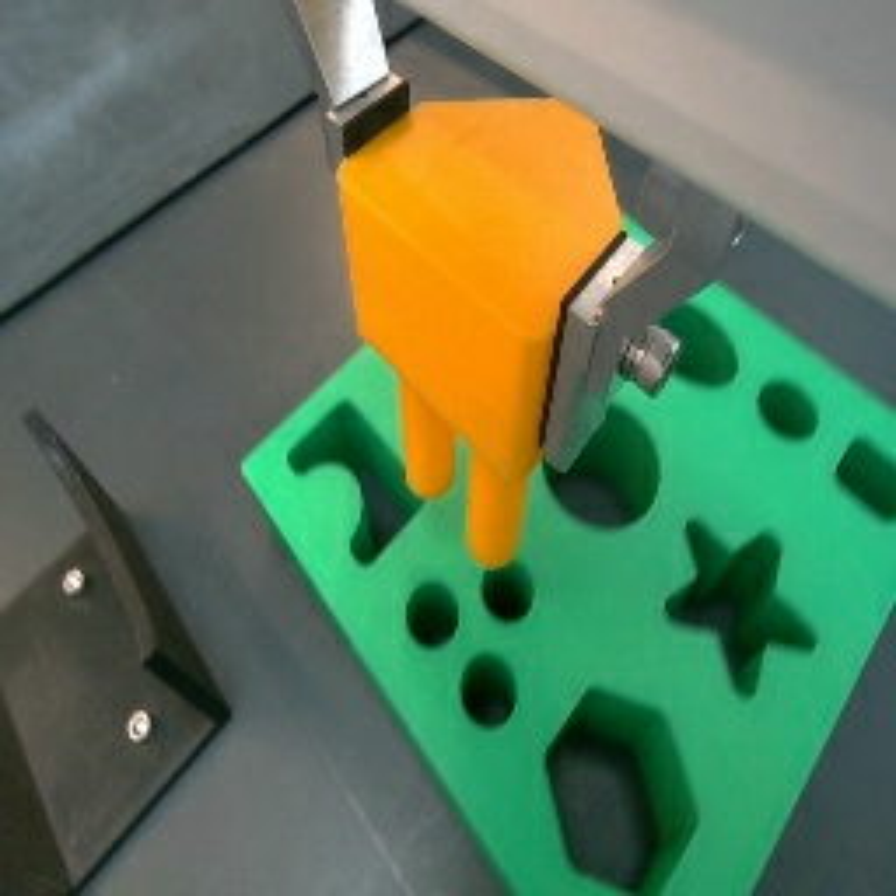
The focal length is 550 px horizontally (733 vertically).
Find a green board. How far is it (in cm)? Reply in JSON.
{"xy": [715, 596], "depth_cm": 26.0}
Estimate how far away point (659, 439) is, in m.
0.250
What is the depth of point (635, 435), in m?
0.262
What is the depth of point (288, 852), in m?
0.233
